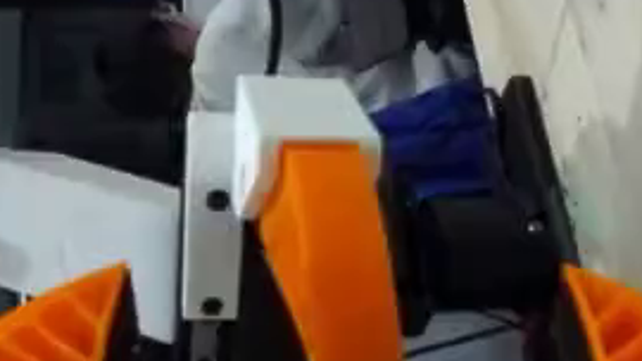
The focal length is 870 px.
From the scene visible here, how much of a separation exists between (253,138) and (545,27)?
30.0 cm

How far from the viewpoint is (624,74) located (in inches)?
15.68

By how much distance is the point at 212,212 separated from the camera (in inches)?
11.64

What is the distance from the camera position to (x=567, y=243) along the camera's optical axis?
449 millimetres

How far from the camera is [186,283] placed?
0.30 metres

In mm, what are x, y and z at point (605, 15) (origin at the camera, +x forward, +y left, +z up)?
(418, -134, 77)

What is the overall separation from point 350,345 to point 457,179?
1.210 feet

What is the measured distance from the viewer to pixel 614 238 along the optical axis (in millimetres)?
409

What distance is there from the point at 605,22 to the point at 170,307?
0.25m

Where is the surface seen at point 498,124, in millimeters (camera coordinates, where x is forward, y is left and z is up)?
(526, -106, 33)

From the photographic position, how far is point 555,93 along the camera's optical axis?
1.569 feet

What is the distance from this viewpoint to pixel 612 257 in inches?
16.19

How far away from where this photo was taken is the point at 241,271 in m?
0.30

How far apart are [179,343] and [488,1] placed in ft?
1.20

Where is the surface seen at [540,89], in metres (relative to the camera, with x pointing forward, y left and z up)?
(0.498, -0.124, 0.051)

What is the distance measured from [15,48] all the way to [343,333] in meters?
3.31

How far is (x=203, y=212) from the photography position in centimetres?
29.5

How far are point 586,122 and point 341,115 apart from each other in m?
0.23
